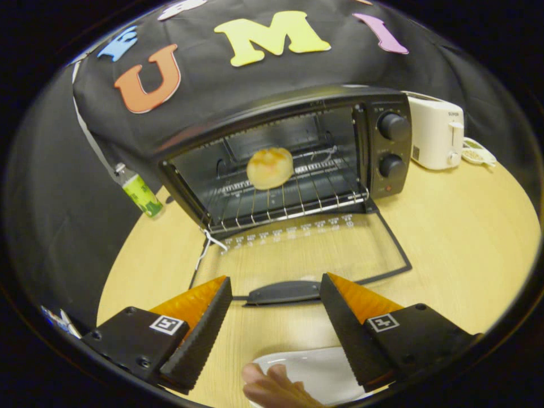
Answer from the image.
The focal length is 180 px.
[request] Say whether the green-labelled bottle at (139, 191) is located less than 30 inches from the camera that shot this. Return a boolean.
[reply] true
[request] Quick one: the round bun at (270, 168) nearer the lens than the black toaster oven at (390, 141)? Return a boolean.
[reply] false
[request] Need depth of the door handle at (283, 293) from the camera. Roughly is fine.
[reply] That's 6 inches.
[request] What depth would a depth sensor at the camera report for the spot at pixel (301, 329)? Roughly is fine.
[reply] I'd say 6 inches.
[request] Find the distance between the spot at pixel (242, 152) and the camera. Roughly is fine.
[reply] 17 inches from the camera.
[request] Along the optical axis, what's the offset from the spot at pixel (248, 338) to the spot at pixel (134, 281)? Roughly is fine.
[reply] About 4 inches further away.
